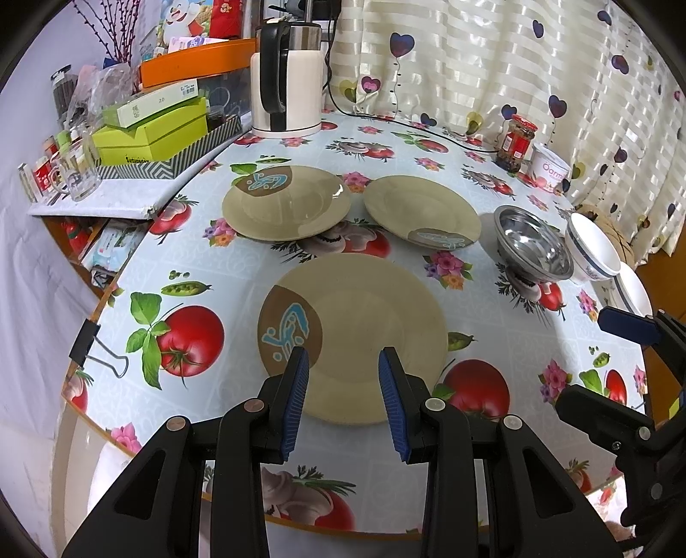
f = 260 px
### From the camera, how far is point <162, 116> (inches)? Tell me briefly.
Seen from the camera, point <162, 116> lies at a depth of 11.4 in.

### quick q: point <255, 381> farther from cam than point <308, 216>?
No

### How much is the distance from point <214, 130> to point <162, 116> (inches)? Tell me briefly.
The Euclidean distance from point <214, 130> to point <162, 116> measures 4.5 in.

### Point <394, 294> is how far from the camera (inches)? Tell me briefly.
The distance between the lens and point <394, 294> is 9.0 in.

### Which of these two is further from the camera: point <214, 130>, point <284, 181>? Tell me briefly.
Of the pair point <214, 130> and point <284, 181>, the one farther out is point <214, 130>.

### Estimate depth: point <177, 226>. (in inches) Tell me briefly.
The camera sees point <177, 226> at a depth of 10.8 in.

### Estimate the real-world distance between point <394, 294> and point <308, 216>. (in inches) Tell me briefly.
The distance from point <394, 294> to point <308, 216> is 5.1 in.

